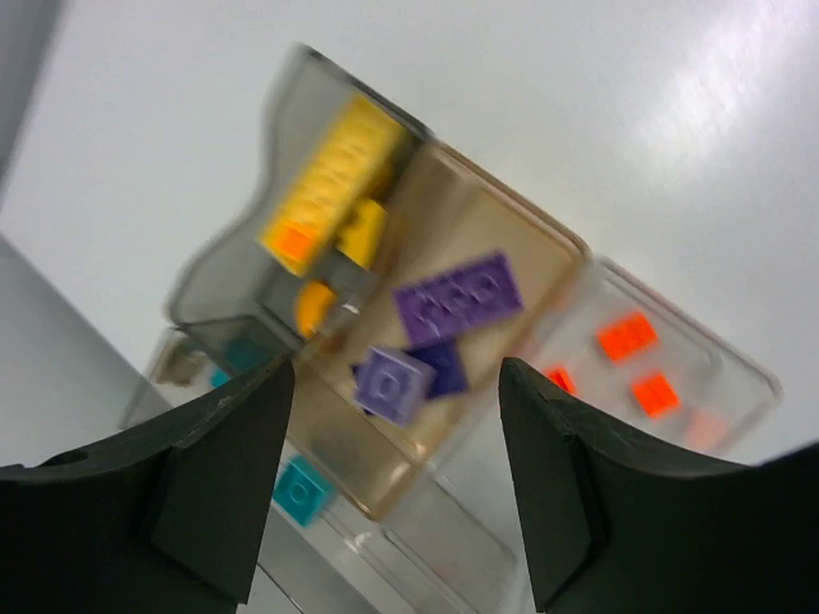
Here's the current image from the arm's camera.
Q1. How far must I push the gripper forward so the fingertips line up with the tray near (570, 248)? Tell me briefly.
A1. Around 0.103 metres to go.

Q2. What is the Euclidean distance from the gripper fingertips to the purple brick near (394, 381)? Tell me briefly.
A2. Distance is 0.107 metres.

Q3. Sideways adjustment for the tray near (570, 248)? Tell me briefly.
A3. Best guess: 0.085 metres right.

